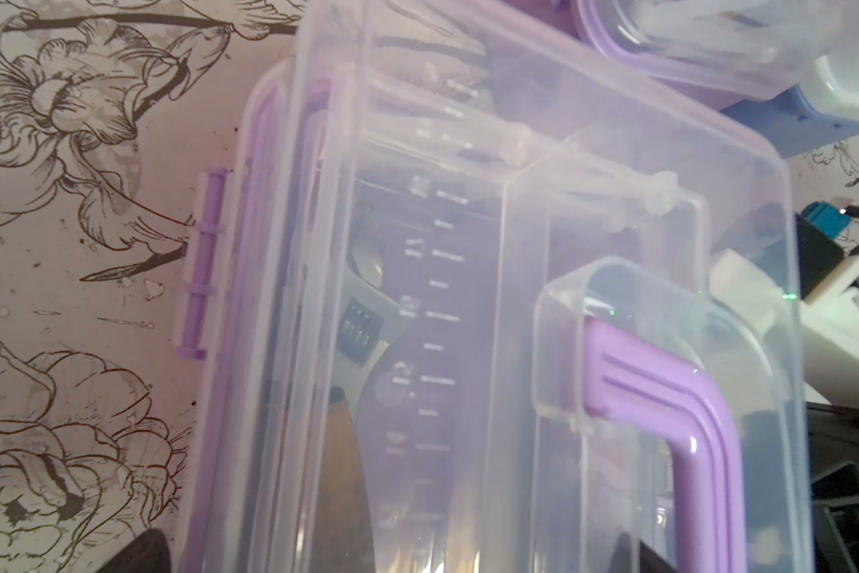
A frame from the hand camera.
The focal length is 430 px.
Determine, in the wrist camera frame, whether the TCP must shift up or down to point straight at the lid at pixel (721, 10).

Looks like up.

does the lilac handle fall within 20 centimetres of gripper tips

yes

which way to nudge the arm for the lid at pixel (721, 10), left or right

Right.

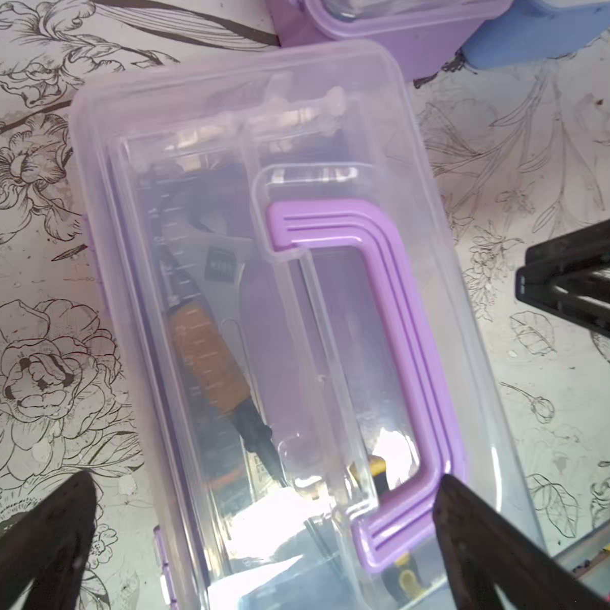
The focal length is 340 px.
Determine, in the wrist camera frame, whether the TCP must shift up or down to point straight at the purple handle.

Looks like up.

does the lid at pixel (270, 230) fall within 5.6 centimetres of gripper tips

no

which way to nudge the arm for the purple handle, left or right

Right.

